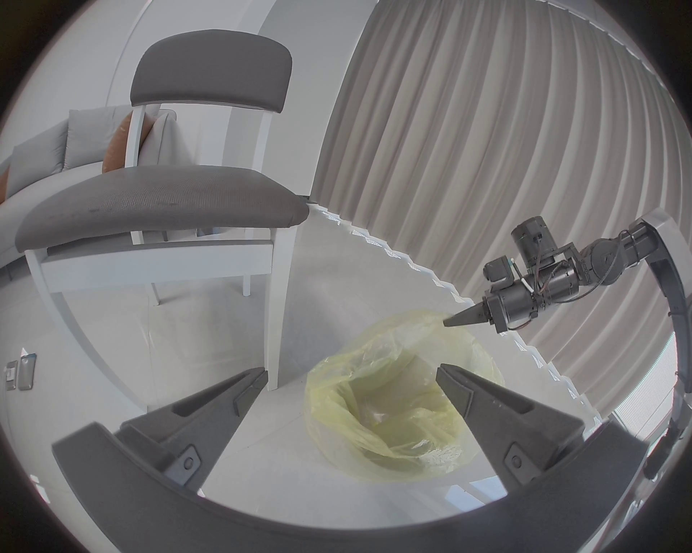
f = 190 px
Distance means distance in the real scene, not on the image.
Q: Measure how far the point at x=408, y=179 and the point at x=398, y=207 are from each other.
A: roughly 0.24 meters
Q: The point at x=432, y=272: how much farther than the point at x=233, y=391?
A: roughly 1.29 meters
Q: Let me know how far beyond the point at x=445, y=290 the point at x=303, y=150 sits along the viewing direction.
A: roughly 0.47 meters
Q: Please verify whether the lens is less than 2.4 meters from the point at x=408, y=179. (yes/no)
A: yes
Q: distance from camera to the point at x=301, y=171?
A: roughly 1.81 meters
Q: Depth of the point at x=398, y=207 from the viewer?
A: roughly 1.43 meters
Q: How far is the point at x=301, y=171 from the point at x=445, y=290?
A: roughly 1.80 meters
Q: Measure the straight-line distance from the point at x=233, y=391 to the point at x=432, y=272.
A: roughly 1.46 meters
